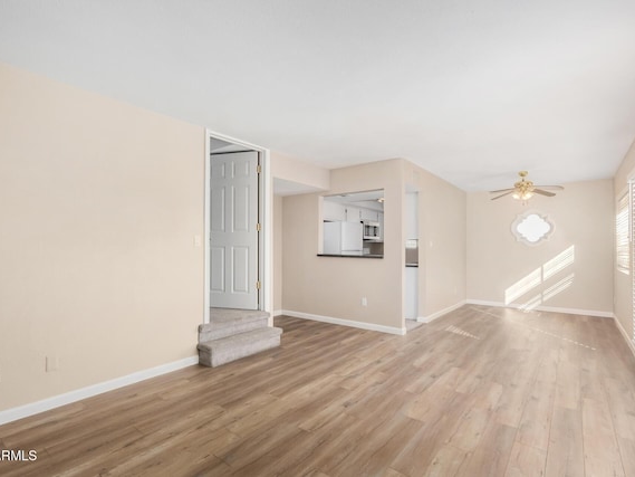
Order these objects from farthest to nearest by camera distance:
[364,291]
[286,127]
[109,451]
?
[364,291] → [286,127] → [109,451]

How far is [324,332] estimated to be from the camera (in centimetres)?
487

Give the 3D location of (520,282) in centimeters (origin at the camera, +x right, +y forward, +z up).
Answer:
(416, 687, -89)

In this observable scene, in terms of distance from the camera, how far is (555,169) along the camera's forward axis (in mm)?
5340

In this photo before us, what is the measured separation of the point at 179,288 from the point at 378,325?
2.90 m

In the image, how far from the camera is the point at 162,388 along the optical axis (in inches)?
114

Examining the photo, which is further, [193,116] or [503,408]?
[193,116]

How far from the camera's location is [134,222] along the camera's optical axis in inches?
119

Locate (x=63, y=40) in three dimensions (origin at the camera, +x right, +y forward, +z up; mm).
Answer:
(-1580, 2050, 1225)

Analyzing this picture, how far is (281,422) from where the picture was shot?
2357 millimetres

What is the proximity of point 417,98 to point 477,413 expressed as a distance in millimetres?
2527

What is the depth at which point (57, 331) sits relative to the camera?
2.56 meters

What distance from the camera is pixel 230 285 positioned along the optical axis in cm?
449

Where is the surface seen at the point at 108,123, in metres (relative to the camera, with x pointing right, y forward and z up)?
(-1.81, 2.87, 1.00)

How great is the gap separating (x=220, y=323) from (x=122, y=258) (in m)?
1.30

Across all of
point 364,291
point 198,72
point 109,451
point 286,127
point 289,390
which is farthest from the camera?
point 364,291

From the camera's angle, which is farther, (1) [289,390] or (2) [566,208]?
(2) [566,208]

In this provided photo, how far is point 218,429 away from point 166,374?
1.23 m

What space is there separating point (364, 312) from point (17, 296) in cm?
403

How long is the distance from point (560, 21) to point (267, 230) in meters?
3.37

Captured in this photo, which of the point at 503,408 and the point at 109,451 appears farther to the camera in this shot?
the point at 503,408

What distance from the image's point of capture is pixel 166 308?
3270 millimetres

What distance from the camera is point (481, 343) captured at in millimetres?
4364
